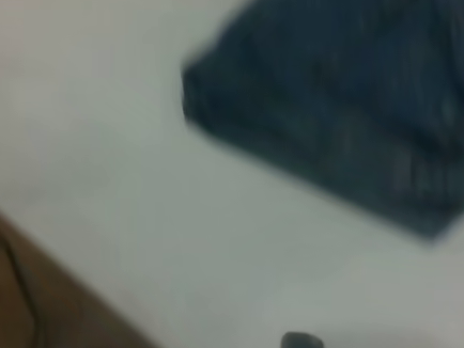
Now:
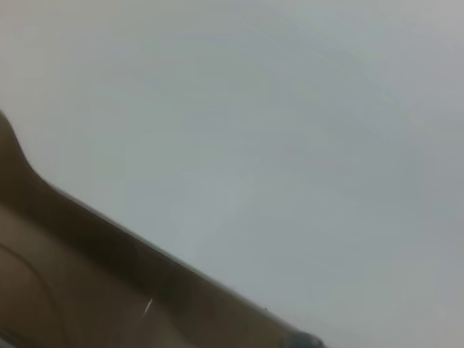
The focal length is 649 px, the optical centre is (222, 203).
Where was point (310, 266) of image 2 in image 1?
out of view
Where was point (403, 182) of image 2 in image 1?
out of view
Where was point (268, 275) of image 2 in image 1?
out of view
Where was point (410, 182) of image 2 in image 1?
out of view
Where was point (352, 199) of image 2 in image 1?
out of view
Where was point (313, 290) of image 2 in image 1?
out of view
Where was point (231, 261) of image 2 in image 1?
out of view
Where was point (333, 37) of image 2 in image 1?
out of view
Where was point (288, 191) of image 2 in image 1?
out of view
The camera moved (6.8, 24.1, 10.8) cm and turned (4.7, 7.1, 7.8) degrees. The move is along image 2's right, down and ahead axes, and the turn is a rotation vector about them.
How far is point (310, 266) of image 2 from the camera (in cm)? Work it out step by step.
Same point in image 1: out of view, so can't triangulate
Depth by eye ≈ 37.7 cm
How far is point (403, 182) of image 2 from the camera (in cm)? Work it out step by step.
Same point in image 1: out of view, so can't triangulate
Depth by eye ≈ 38.2 cm
